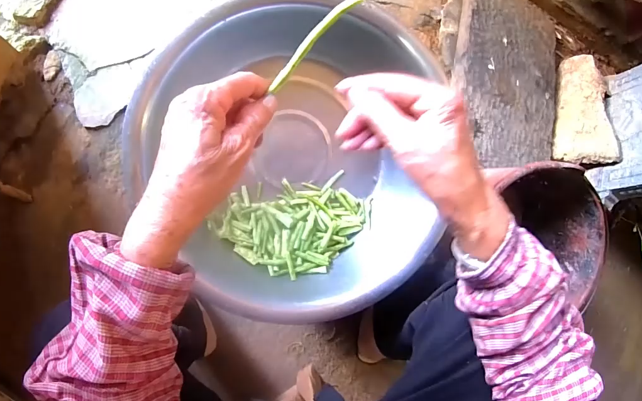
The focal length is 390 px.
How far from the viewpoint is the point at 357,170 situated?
577mm

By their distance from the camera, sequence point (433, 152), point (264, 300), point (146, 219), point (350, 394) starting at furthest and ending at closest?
point (350, 394), point (264, 300), point (433, 152), point (146, 219)

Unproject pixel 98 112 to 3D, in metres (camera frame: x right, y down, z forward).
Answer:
(-0.465, -0.198, 0.716)

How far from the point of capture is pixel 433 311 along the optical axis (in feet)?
1.401

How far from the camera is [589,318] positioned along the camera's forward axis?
855 millimetres

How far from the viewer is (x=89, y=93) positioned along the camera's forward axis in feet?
2.376

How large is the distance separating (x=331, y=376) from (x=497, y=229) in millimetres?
586

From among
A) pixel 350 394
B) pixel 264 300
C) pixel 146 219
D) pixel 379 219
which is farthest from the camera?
pixel 350 394

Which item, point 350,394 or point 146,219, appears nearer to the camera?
point 146,219

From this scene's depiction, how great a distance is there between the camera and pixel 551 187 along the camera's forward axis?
0.635m

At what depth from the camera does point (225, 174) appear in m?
0.236

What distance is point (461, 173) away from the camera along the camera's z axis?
0.840 feet

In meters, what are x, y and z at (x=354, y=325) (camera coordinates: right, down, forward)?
(0.066, 0.238, 0.719)

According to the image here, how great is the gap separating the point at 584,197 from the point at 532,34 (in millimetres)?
510

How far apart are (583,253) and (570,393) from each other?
1.489ft

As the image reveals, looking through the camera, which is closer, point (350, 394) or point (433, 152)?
point (433, 152)

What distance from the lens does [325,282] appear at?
1.659ft

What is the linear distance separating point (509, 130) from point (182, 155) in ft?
2.540

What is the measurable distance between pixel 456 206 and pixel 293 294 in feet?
0.935

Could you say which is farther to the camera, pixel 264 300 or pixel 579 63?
pixel 579 63

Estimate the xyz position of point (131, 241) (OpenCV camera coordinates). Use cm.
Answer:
(-11.7, 2.4, 22.0)

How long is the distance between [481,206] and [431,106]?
0.258 feet

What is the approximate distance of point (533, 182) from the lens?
26.87 inches
